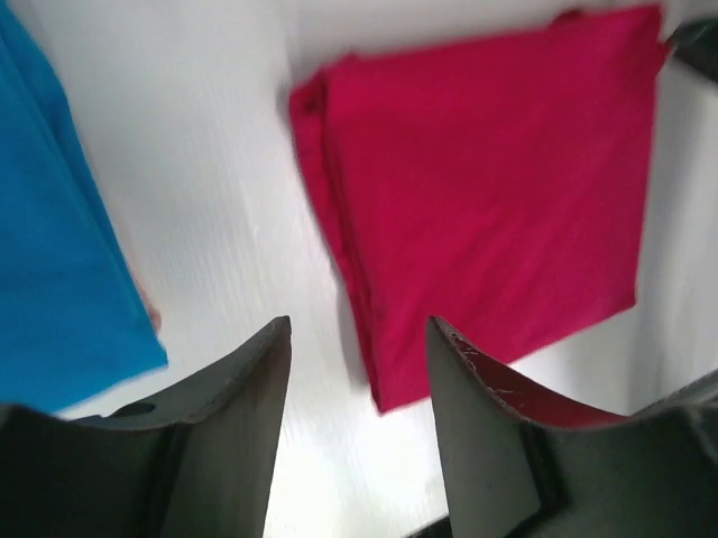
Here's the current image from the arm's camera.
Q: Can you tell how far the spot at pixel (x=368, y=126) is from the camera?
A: 8.8 inches
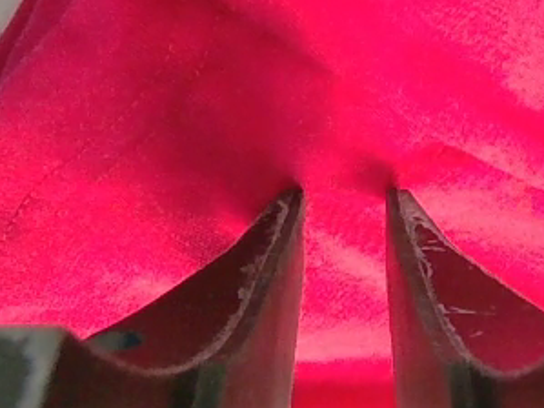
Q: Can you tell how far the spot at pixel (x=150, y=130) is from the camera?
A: 5.0 inches
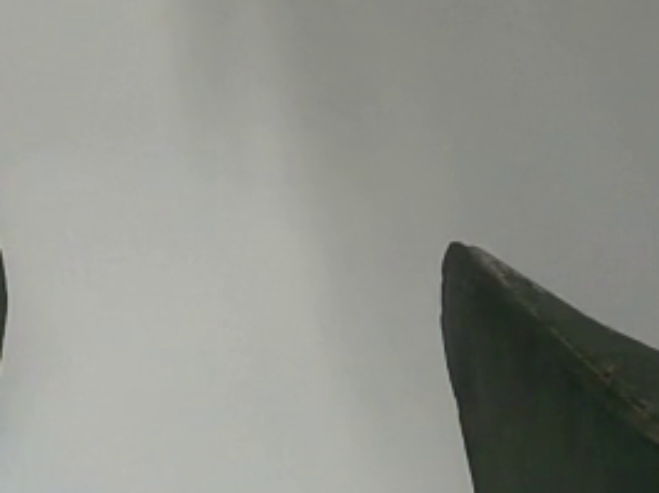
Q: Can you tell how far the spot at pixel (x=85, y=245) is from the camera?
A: 12.7 inches
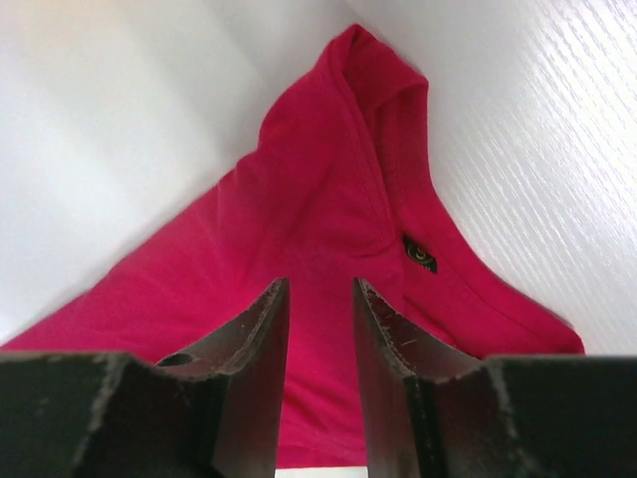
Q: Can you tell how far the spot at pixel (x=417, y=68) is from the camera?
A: 7.1 inches
